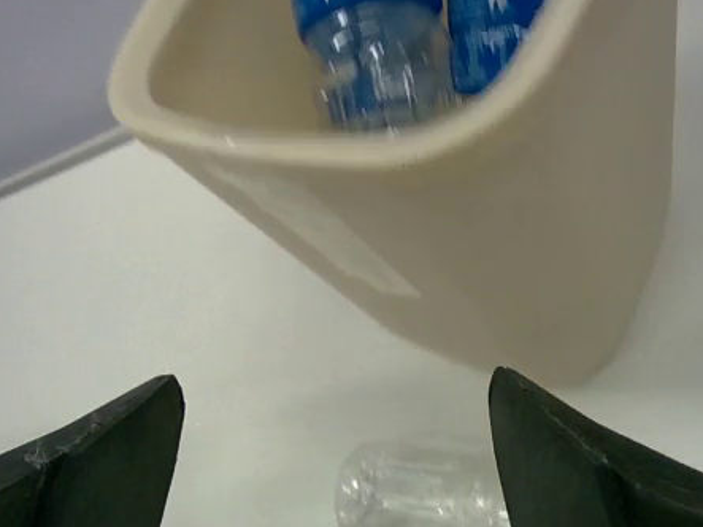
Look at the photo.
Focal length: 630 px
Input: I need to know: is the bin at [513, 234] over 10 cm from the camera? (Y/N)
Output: Y
